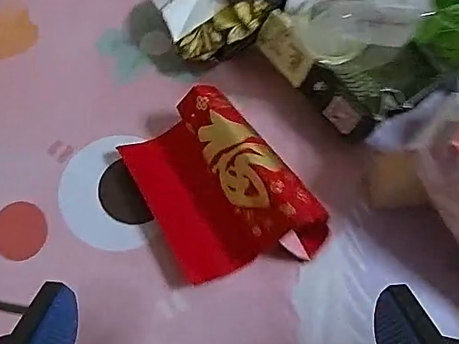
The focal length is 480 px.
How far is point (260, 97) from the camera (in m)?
0.295
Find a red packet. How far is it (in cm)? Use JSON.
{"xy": [222, 197], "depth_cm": 24.5}
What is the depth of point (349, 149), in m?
0.285
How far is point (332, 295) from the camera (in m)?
0.245
